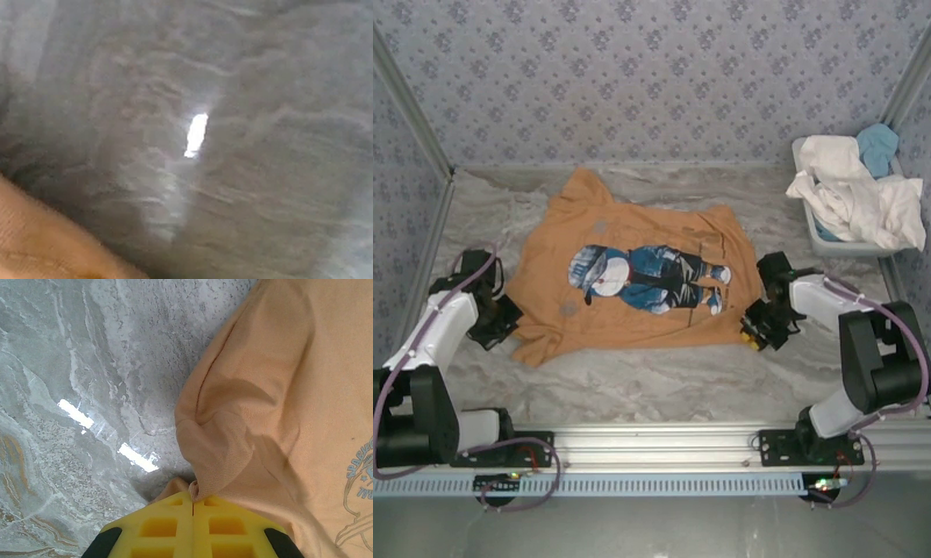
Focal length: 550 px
What's the length of the vector from the spot at pixel (x=99, y=113) to the spot at pixel (x=55, y=76)? Use centimeters. Format: JSON
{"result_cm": 0.7}
Determine whether the spot at pixel (x=313, y=204) is located at a distance greater than 4 cm from the camera. Format: JSON
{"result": true}
How far from the camera would you say the spot at pixel (x=110, y=46) is? Use centimeters. Format: JSON
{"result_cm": 6.2}
What's the depth of the spot at pixel (x=211, y=94) in this frame? Use centimeters. Format: JSON
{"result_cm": 6.5}
